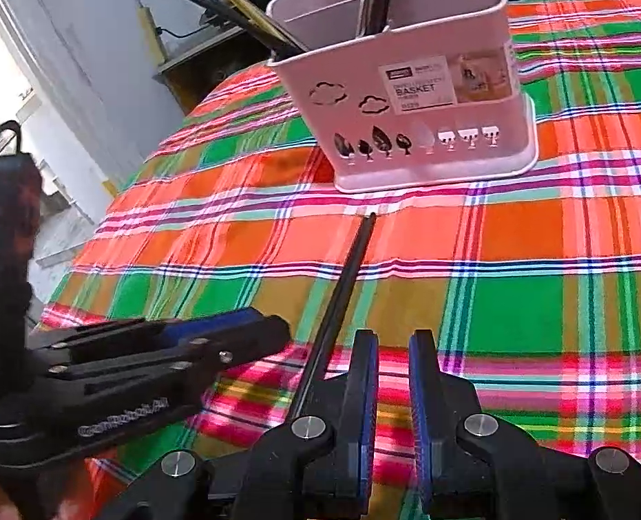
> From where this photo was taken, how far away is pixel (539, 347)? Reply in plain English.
Pixel (539, 347) appears at a camera distance of 6.5in.
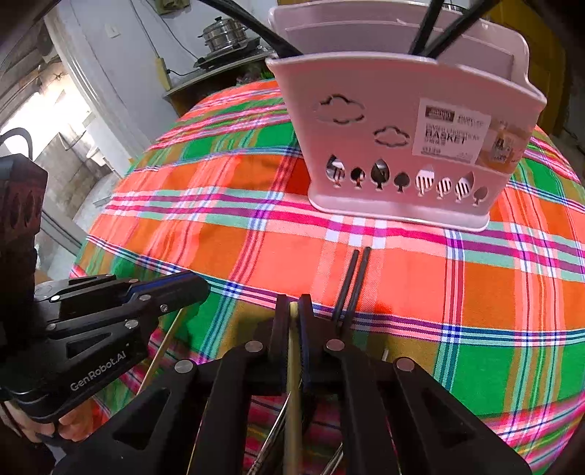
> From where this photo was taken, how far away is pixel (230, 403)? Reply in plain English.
Pixel (230, 403) appears at a camera distance of 2.0in.
